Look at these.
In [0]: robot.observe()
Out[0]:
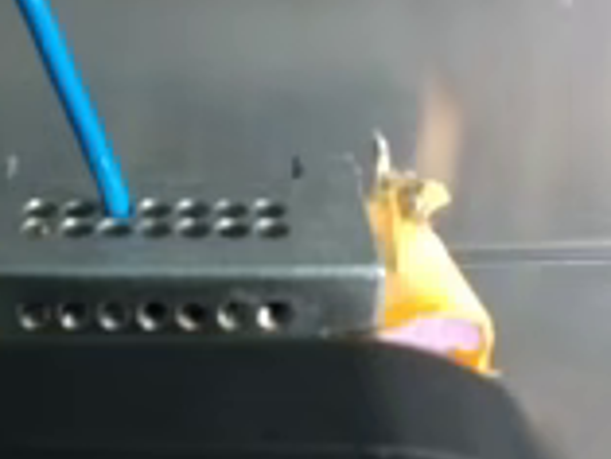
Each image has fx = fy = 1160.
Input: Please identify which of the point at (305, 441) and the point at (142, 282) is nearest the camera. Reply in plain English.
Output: Going with the point at (305, 441).
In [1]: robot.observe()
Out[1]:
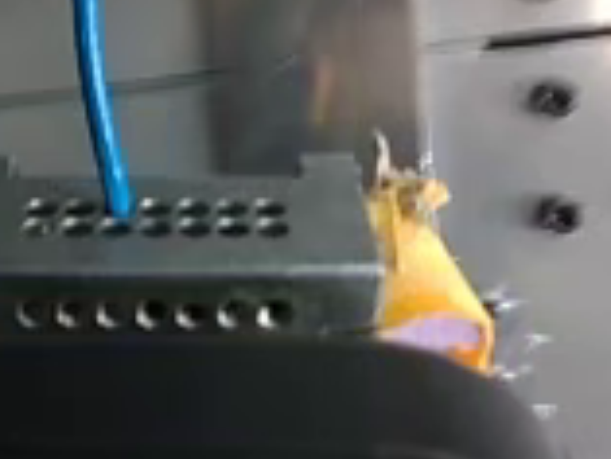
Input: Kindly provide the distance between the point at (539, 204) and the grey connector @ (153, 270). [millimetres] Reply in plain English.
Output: It comes to 217 millimetres.
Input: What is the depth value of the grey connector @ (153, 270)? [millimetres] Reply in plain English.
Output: Somewhere near 117 millimetres.
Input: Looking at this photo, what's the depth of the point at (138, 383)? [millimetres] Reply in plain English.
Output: Estimated at 88 millimetres.
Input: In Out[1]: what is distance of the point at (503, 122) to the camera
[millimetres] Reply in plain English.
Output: I'd estimate 316 millimetres.
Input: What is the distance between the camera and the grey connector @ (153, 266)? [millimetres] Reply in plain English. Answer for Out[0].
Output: That's 117 millimetres.
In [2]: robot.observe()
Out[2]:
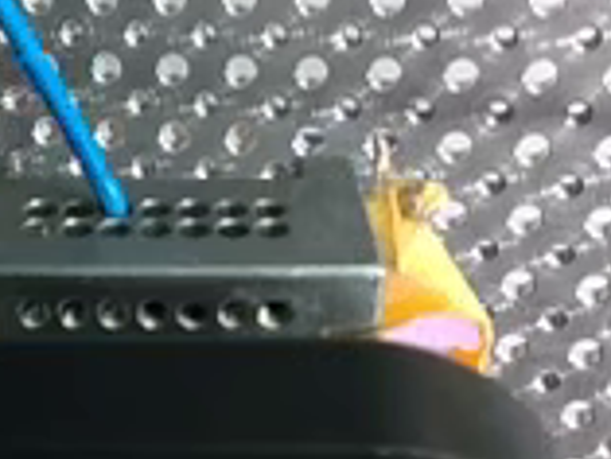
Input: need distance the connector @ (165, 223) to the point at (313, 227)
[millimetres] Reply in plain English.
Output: That's roughly 16 millimetres.
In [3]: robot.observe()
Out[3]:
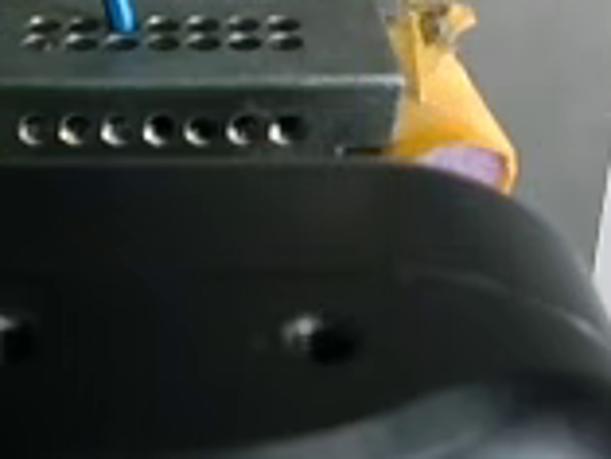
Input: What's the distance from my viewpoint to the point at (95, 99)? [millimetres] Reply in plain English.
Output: Roughly 105 millimetres from the viewpoint.
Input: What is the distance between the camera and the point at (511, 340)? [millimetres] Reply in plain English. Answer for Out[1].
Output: Close to 327 millimetres.
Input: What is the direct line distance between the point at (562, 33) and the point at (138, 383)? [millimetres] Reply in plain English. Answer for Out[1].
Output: 245 millimetres
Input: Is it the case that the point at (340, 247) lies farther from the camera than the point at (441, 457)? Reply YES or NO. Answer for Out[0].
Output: YES
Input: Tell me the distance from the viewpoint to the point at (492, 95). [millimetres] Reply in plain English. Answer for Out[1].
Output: The point at (492, 95) sits about 314 millimetres away.
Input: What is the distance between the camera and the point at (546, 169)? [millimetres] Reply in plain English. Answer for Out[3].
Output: 294 millimetres from the camera.
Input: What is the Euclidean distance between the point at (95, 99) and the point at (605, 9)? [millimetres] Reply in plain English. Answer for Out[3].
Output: The distance is about 201 millimetres.
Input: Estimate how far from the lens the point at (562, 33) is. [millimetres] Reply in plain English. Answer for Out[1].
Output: The depth is 313 millimetres.
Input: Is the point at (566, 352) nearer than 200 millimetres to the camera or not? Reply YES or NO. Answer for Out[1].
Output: NO
